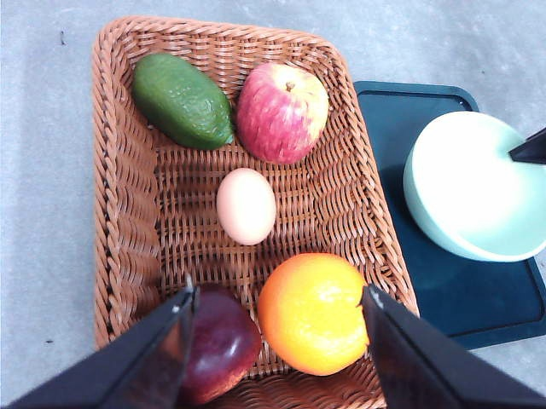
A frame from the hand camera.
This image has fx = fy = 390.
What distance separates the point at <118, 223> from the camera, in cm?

23.3 cm.

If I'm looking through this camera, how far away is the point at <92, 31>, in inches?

13.8 in.

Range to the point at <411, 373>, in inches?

3.5 in.

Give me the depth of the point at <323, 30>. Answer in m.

0.433 m.

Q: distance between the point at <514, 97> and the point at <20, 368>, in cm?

56.1 cm.

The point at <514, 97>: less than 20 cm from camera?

No.

